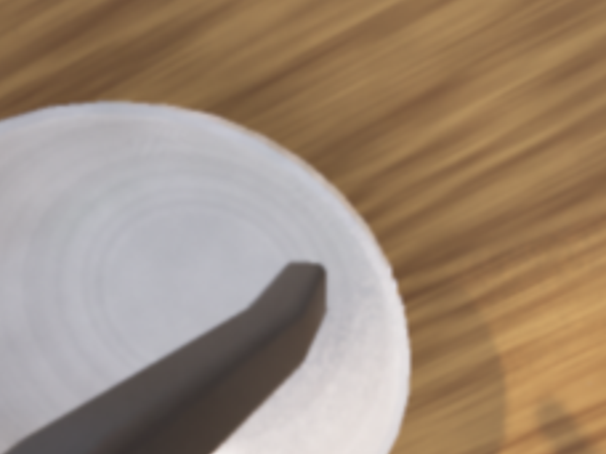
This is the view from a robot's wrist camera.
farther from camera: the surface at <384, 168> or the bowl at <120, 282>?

The bowl at <120, 282>.

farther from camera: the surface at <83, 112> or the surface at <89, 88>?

The surface at <89, 88>.

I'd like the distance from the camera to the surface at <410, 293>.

Roughly 234 mm.

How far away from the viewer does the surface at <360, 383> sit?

Roughly 227 mm.

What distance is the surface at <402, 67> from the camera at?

Roughly 204 mm.

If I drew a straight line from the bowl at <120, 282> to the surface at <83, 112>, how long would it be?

Roughly 86 mm.

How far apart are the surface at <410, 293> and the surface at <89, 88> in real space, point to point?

Roughly 133 mm.

